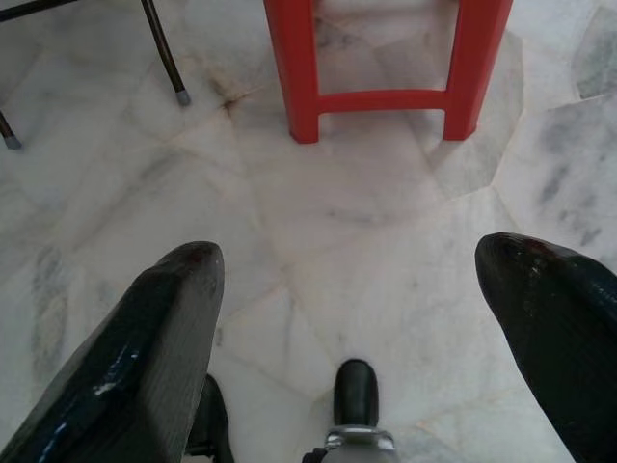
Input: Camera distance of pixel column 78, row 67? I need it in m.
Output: Close to 0.894 m.
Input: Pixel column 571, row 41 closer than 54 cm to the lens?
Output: No
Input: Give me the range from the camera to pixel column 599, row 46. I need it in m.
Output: 0.721 m, roughly.
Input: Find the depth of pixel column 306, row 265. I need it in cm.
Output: Estimated at 70.5 cm.
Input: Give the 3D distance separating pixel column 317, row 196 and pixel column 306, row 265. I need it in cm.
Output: Somewhere around 13.2 cm.
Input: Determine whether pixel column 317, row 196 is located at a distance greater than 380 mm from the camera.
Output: Yes
